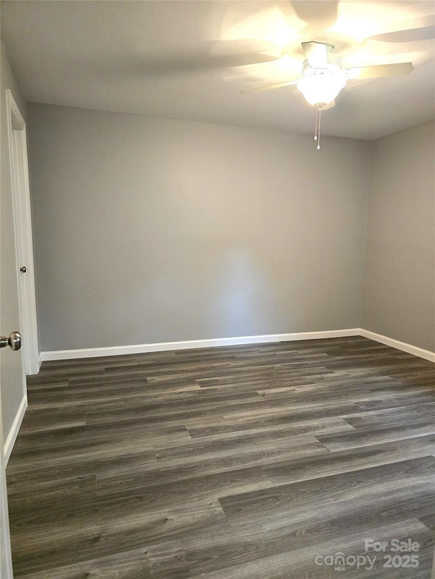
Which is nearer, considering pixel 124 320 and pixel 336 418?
pixel 336 418

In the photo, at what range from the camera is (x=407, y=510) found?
6.17ft

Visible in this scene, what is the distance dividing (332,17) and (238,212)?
7.90ft

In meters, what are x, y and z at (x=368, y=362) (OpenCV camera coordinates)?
(1.65, 0.80, 4.11)

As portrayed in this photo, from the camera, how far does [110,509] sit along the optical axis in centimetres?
186

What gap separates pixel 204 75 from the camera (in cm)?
296

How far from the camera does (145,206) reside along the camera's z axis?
163 inches

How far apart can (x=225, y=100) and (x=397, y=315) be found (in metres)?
3.18

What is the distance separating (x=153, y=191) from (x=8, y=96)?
1.69 metres

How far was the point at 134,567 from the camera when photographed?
1.53 meters

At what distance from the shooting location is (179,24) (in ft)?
7.41

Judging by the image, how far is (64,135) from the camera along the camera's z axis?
379 cm

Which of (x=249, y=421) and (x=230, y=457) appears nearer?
(x=230, y=457)

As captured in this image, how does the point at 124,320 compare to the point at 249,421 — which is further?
the point at 124,320

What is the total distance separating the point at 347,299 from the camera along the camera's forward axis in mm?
5117

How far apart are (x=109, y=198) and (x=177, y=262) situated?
1000 millimetres

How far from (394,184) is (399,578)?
4149mm

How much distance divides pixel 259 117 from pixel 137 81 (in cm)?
142

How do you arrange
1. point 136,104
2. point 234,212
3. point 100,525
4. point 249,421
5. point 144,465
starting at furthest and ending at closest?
point 234,212 → point 136,104 → point 249,421 → point 144,465 → point 100,525

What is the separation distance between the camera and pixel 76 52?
264cm

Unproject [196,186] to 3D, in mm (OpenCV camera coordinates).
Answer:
(-235, -1173, 4281)

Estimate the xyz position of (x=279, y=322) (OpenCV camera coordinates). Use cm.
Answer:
(79, 43, 483)

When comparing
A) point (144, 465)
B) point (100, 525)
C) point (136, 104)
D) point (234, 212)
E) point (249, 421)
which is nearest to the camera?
point (100, 525)
